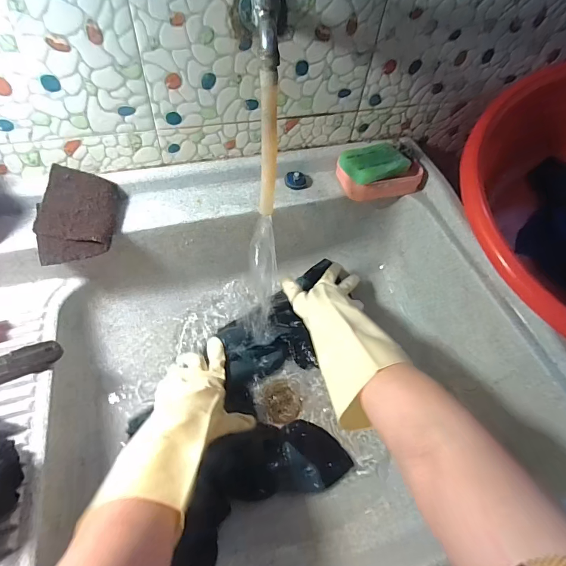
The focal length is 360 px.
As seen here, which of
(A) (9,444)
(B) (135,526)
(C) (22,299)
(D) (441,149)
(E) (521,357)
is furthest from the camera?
(D) (441,149)

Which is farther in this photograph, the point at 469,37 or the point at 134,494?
the point at 469,37

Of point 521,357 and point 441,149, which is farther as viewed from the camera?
point 441,149

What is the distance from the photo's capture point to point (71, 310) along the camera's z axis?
1.708 ft

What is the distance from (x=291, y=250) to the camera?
0.624 metres

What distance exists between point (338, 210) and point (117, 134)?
1.101 ft

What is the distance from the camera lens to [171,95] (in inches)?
17.82

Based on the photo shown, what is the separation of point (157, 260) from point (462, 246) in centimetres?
44.9

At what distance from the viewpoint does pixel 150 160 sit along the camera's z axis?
517 mm

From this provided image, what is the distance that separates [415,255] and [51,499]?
0.571m

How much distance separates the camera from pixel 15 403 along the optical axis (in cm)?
40.0

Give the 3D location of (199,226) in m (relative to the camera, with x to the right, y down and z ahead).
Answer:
(-0.120, -0.082, 0.526)

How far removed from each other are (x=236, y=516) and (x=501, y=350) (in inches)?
15.95

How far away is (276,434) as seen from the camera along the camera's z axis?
52.5 cm

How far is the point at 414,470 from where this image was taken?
1.004ft

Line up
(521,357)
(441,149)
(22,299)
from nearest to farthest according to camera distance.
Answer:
(521,357), (22,299), (441,149)

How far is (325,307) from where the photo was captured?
1.632 ft

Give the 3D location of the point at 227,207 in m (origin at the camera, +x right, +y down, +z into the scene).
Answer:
(-0.080, -0.110, 0.530)

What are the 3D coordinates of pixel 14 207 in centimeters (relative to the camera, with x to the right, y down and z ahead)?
(-36.0, -10.1, 48.6)

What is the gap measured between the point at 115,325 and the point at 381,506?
466 mm

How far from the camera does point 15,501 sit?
338 millimetres

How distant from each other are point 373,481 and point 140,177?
1.757ft

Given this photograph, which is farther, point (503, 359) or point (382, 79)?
point (382, 79)
